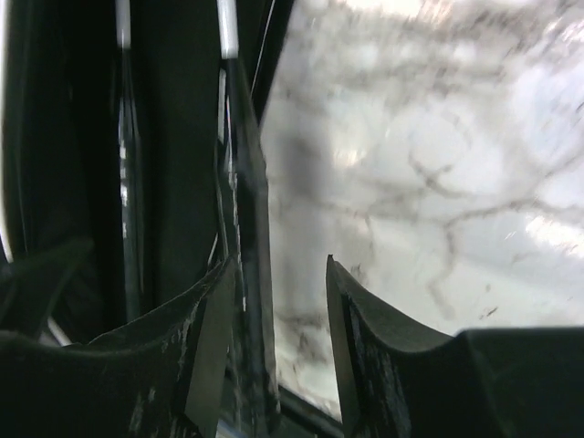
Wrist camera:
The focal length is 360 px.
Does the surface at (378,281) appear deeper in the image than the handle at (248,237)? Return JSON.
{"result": true}
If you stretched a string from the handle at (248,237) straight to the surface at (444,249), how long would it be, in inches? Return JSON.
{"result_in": 3.9}
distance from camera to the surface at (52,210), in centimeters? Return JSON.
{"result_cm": 17.1}
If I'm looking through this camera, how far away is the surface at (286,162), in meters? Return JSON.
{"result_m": 0.204}
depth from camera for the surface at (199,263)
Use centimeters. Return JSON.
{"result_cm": 26.1}
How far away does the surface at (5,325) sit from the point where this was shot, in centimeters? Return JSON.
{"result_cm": 15.9}
